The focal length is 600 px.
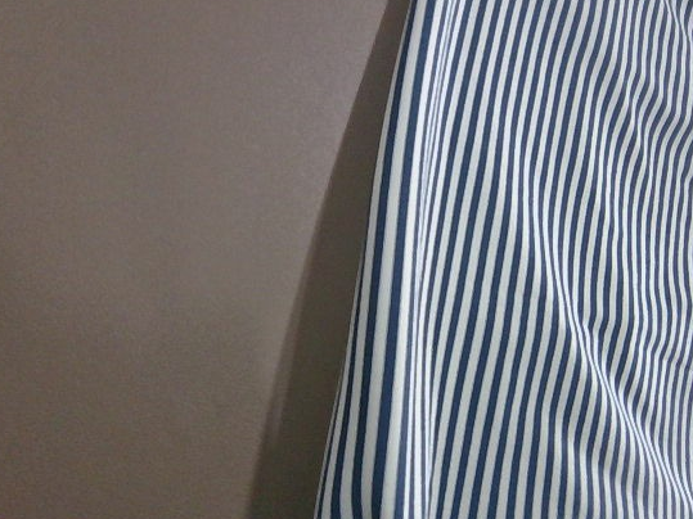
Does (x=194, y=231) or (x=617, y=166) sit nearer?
(x=194, y=231)

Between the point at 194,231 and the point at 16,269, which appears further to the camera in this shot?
the point at 194,231

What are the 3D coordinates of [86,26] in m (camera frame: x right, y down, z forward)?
(-0.070, -0.063, 0.165)

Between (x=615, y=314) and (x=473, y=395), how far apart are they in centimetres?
7.3

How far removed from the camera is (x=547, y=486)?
204 millimetres

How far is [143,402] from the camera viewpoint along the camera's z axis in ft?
0.519

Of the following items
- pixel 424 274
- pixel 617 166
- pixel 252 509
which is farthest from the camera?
pixel 617 166

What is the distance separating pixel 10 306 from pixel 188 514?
7.1 centimetres

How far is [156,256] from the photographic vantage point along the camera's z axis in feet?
0.540

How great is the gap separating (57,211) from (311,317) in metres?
0.076

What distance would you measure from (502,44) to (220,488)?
18.5 centimetres

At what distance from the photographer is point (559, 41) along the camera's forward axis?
0.245m

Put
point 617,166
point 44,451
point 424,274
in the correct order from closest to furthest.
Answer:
point 44,451, point 424,274, point 617,166

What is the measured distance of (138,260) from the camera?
162 mm

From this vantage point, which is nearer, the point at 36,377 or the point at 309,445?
the point at 36,377

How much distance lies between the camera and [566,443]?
20.9cm

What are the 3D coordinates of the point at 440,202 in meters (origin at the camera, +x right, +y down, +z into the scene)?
(0.032, -0.020, 0.206)

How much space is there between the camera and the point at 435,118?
8.23 inches

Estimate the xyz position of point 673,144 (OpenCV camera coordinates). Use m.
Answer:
(0.147, -0.052, 0.270)

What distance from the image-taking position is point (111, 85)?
0.543ft

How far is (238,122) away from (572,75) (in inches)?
5.71

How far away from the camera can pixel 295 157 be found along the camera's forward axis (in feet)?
0.615

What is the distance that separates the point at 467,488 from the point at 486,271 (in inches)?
2.91
